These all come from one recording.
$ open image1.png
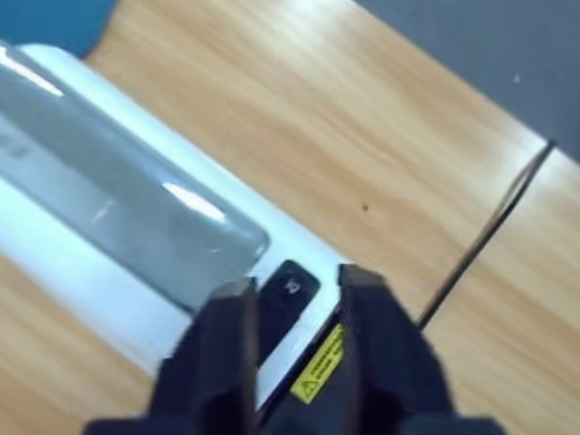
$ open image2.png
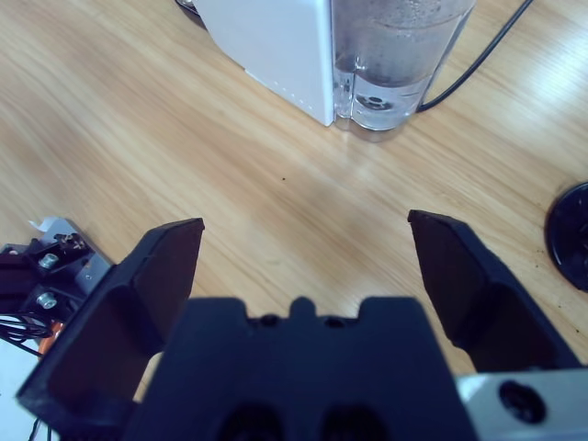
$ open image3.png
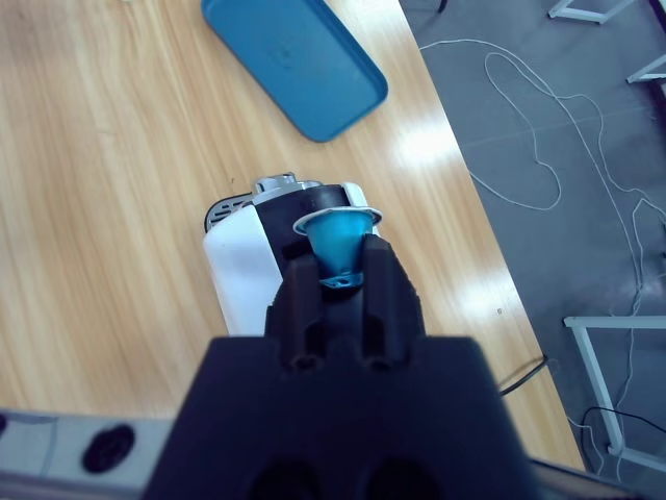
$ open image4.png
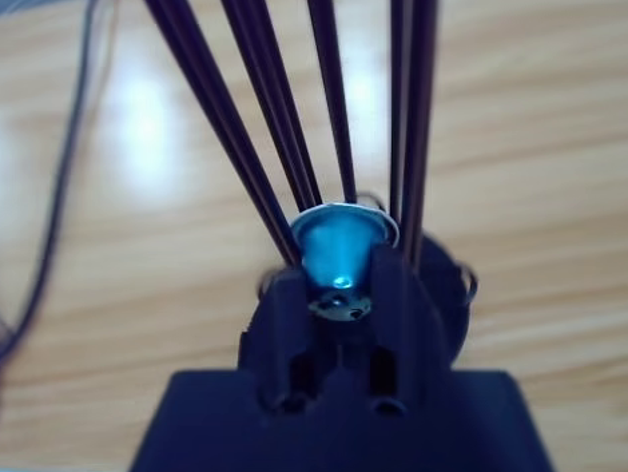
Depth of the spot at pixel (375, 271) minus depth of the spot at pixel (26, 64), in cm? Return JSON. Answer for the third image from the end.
{"estimate_cm": -9.9}
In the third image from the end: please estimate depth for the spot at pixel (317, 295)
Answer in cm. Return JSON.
{"estimate_cm": 27.6}
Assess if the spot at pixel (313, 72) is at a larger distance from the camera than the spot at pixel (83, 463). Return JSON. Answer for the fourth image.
{"estimate": true}
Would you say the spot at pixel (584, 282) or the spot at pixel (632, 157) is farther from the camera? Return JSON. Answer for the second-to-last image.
{"estimate": "spot at pixel (632, 157)"}
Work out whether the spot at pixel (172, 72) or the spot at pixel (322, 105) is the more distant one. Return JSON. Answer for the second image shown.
{"estimate": "spot at pixel (172, 72)"}
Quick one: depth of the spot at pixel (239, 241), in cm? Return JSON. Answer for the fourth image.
{"estimate_cm": 25.7}
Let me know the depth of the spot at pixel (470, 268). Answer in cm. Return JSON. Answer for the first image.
{"estimate_cm": 46.1}
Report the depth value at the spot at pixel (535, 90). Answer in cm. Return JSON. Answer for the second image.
{"estimate_cm": 27.7}
